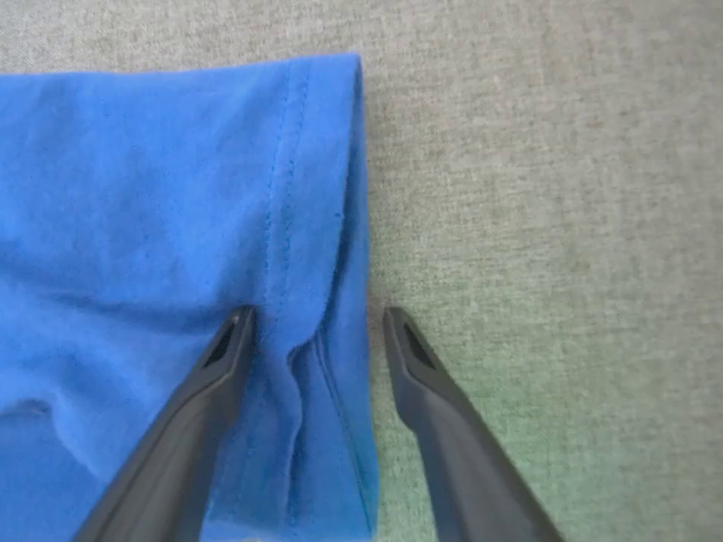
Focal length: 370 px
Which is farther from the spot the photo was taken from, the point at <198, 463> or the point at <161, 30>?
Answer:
point at <161, 30>
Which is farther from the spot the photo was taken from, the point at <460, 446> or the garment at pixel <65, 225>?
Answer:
garment at pixel <65, 225>
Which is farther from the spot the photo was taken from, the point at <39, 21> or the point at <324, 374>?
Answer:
point at <39, 21>
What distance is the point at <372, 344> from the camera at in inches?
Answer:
3.9
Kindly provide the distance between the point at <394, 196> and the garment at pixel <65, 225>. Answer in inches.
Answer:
3.5
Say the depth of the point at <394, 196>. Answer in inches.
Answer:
4.0
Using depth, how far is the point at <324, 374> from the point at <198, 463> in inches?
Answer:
1.5
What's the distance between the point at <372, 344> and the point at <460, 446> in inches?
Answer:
1.5
